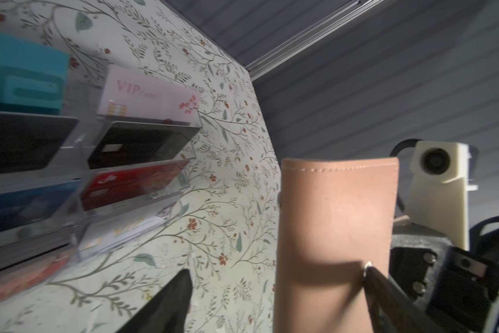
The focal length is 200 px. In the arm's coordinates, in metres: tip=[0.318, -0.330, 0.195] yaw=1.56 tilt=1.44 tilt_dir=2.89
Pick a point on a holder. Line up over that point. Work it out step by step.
Holder: pixel (336, 227)
Spot straight below the gripper: (72, 330)
Gap right in the picture ≈ -0.017 m, ignoring height (the point only appears right of the landing spot because of the viewpoint)
Gap up in the picture ≈ 0.006 m
Picture right, in the arm's axes = (cos(yaw), sin(yaw)) = (cos(1.56), sin(1.56)) = (0.011, 1.000)
Picture up, in the arm's axes = (-sin(yaw), cos(yaw)) = (-1.000, 0.011)
Move = gap right × picture right + gap up × picture up = -0.017 × (0.011, 1.000) + 0.006 × (-1.000, 0.011) = (-0.006, -0.017) m
Goal = tip + move = (0.318, -0.330) + (-0.006, -0.017) = (0.312, -0.347) m
Distance to move = √((-0.006)² + (-0.017)²) = 0.018 m
Lined up before the move (within 0.02 m)? 0.018 < 0.02, so yes
